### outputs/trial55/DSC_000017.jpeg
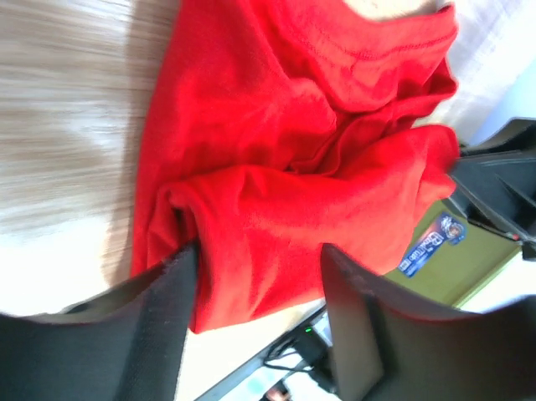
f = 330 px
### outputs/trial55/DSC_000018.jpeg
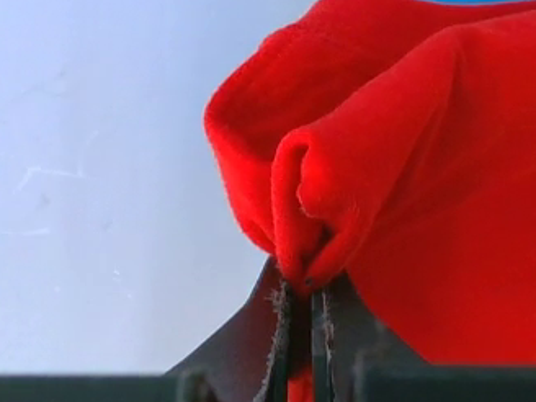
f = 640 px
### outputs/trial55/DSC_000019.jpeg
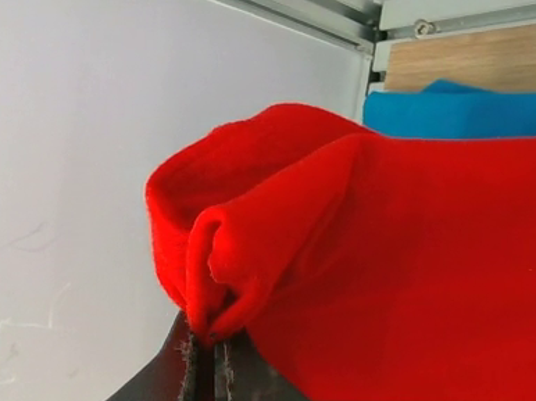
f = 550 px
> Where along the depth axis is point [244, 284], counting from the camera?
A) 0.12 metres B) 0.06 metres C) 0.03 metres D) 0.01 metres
A
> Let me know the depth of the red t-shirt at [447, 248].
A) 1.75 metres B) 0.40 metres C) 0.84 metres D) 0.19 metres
D
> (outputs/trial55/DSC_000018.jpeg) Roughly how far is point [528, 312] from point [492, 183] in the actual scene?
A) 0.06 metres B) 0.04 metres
B
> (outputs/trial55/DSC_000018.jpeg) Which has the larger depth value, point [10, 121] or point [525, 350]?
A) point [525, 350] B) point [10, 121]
B
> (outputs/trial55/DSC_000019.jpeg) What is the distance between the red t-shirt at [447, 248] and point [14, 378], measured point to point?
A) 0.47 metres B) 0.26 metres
B
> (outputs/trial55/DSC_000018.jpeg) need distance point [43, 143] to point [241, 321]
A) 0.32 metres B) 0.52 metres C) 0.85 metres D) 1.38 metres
A
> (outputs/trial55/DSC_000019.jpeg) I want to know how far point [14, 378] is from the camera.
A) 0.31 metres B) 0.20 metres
A
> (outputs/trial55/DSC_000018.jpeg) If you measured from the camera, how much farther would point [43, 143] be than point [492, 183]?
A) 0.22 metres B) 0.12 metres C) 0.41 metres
A
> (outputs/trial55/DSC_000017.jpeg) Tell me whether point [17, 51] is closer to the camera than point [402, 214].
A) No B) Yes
B
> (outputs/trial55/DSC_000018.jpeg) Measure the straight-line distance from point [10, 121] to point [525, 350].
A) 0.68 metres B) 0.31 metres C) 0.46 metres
B
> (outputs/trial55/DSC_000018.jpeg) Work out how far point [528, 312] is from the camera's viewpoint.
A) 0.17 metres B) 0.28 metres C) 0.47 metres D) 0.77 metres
A
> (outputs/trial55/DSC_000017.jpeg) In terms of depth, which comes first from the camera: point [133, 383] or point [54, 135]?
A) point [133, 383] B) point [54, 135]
A
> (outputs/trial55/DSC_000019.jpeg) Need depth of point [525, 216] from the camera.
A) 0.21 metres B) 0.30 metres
A
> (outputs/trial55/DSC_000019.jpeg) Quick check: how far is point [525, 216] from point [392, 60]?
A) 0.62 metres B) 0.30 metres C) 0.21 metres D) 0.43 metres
C
